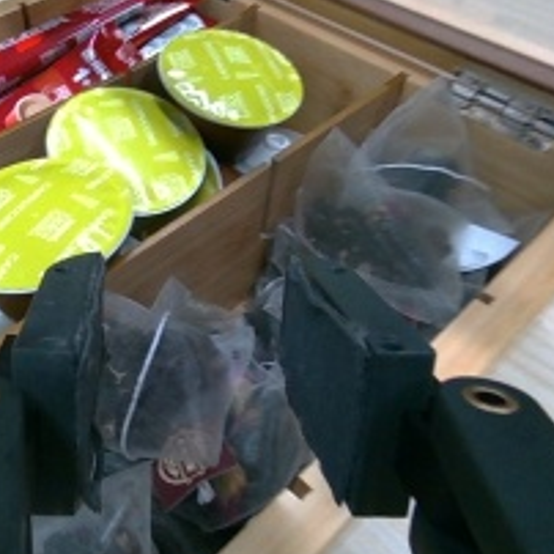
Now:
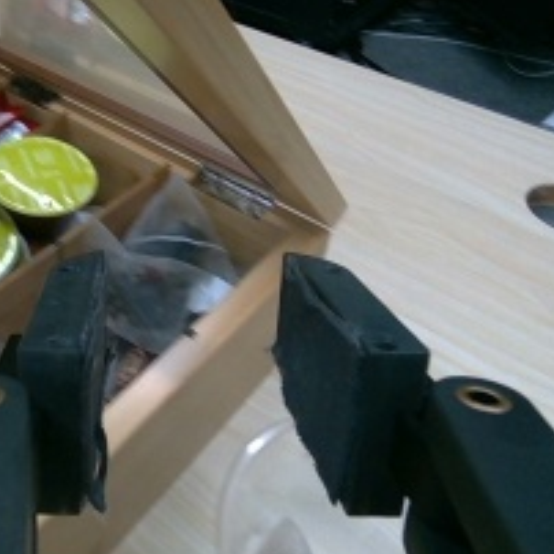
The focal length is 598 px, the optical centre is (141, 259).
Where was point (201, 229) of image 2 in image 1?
[455, 158]
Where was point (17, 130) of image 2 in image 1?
[191, 25]
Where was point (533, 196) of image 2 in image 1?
out of view
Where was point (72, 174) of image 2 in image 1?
[273, 78]
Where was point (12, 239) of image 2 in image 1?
[199, 155]
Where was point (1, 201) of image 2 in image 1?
[185, 105]
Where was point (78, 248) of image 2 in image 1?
[291, 171]
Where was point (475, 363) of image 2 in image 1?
out of view
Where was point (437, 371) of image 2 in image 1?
out of view
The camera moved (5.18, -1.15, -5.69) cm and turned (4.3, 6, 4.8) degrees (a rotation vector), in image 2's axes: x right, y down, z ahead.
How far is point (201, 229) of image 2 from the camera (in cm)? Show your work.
Same point in image 1: (455, 158)
Lens distortion: small
Corrected for the turn = (455, 158) rotated by (-4.3, -6, -4.8) degrees = (369, 185)
Parallax in x = 369 - 201 = 168 px
Pixels from centre = 369 - 141 = 228 px
Depth = (focal length * move right - pixels from centre * move ahead) / parallax = (598 * 5.18 - 228 * (-5.69)) / 168 = (3097.64 - (-1297.32)) / 168 = 4394.96 / 168 = 26.2 cm
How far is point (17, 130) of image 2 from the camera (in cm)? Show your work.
Same point in image 1: (191, 25)
Lens distortion: small
Corrected for the turn = (191, 25) rotated by (-4.3, -6, -4.8) degrees = (110, 75)
Parallax in x = 110 - 17 = 93 px
Pixels from centre = 110 - 141 = -31 px
Depth = (focal length * move right - pixels from centre * move ahead) / parallax = (598 * 5.18 - (-31) * (-5.69)) / 93 = (3097.64 - 176.39) / 93 = 2921.25 / 93 = 31.4 cm
